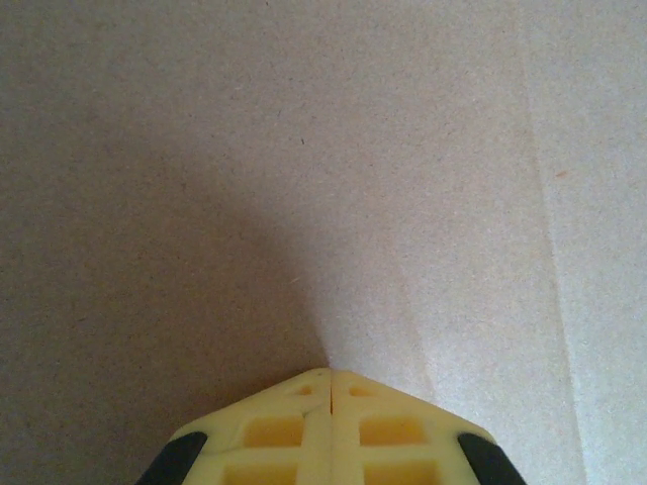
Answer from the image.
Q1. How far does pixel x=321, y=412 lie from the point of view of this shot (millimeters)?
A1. 71 millimeters

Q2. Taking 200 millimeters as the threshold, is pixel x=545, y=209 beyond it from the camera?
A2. no

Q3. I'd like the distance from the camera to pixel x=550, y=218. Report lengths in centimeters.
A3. 12.1 centimeters

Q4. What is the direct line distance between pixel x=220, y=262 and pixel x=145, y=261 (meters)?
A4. 0.015 meters

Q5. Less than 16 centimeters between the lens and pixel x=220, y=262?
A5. yes

